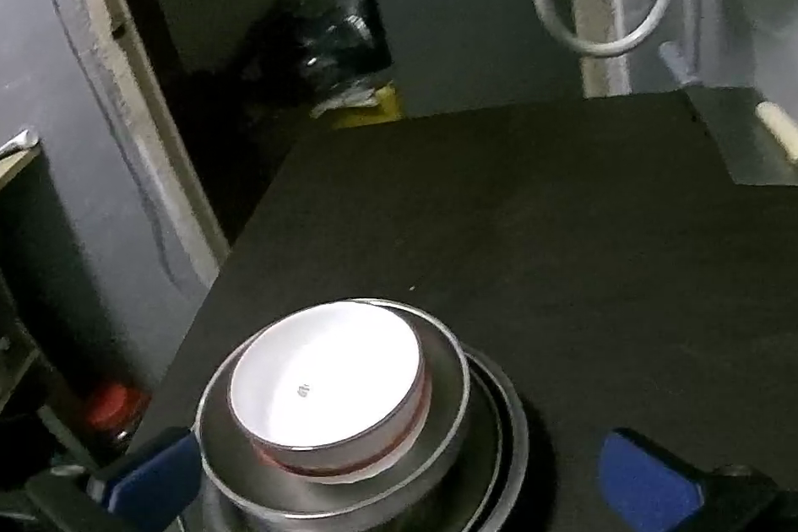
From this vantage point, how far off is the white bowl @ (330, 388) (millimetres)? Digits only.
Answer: 260
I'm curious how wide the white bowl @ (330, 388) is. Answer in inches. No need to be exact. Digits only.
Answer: 3
